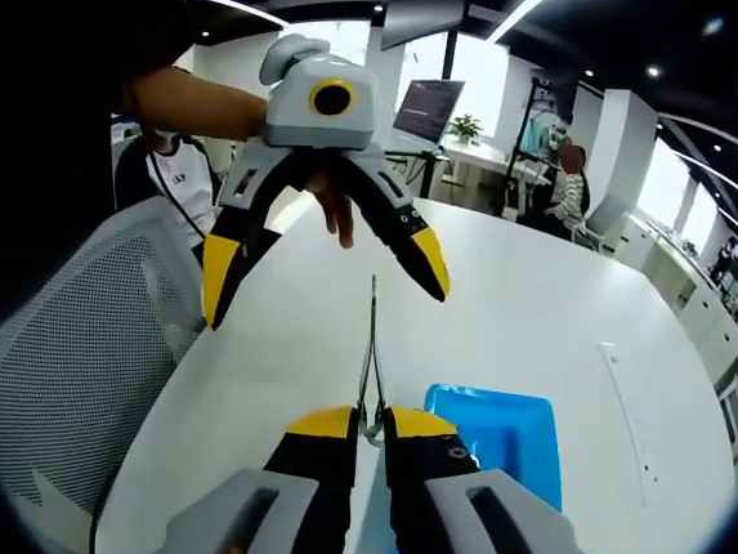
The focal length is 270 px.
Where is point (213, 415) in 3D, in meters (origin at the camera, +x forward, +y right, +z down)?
(0.196, -0.144, 0.125)

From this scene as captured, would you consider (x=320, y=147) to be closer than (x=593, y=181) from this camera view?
Yes

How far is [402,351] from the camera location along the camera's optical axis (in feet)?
0.963

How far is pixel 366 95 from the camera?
0.484 feet

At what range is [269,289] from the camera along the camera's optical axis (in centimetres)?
34.7

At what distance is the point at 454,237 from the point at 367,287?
0.864ft

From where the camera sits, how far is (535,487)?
144 mm

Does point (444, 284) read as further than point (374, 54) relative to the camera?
No

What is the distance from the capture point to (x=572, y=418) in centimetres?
22.3

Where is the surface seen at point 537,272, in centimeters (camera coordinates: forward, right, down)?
(48.2, 34.5, -1.2)

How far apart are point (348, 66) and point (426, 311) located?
295 millimetres

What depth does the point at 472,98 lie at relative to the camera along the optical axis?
323.0 centimetres

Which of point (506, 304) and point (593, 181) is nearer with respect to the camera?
point (506, 304)

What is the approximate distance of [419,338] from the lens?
0.311 m

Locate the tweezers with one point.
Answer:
(372, 344)

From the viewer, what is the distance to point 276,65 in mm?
133

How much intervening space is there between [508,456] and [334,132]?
1.018ft

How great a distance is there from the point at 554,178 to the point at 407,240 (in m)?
2.264
